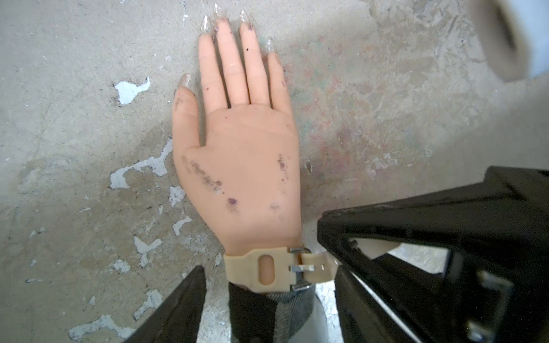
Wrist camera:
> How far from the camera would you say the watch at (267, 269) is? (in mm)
104 mm
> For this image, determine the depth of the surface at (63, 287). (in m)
0.145 m
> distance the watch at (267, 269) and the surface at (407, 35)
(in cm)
23.5 cm
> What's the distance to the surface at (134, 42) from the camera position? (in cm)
17.8 cm
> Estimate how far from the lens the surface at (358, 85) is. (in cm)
17.8 cm
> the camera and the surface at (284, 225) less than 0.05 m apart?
no
